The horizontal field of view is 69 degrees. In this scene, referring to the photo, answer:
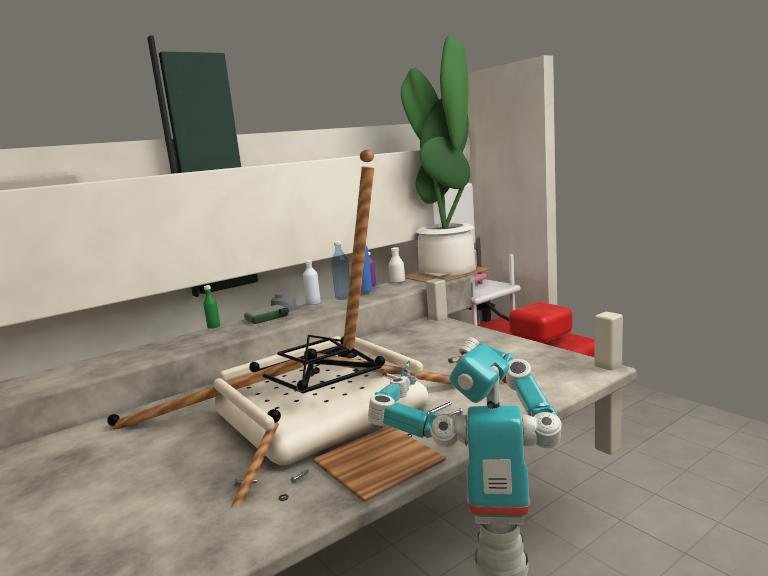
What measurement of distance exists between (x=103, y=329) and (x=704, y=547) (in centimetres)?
313.2

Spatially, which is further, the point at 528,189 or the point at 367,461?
the point at 528,189

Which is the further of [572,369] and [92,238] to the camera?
[92,238]

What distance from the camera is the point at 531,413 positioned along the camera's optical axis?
5.576ft

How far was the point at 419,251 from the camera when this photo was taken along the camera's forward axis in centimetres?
382.8

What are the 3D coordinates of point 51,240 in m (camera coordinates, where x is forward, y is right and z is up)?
(2.604, -1.541, 0.220)

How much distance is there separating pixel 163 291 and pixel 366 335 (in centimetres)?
112.8

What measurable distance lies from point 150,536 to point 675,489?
97.14 inches

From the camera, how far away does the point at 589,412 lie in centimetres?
367.6

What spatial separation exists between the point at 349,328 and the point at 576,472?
1.567 m

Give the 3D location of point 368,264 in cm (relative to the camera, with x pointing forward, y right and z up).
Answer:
(341.4, -9.4, 14.3)

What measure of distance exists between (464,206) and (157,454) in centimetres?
289.9

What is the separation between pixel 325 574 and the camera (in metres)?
2.468

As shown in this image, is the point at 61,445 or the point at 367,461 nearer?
the point at 367,461

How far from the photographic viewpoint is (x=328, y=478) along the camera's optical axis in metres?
1.851

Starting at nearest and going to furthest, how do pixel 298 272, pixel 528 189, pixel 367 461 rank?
pixel 367 461 < pixel 298 272 < pixel 528 189

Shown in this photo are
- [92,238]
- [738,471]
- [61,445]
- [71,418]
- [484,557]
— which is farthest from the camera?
[738,471]

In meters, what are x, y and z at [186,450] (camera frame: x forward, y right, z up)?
(2.121, -0.746, -0.614)

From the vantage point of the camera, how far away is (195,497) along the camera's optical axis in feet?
5.950

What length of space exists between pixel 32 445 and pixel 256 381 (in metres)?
0.943

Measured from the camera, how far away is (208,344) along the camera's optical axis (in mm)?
2773

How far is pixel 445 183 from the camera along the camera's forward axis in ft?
11.966

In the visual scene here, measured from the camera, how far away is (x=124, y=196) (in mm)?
2759
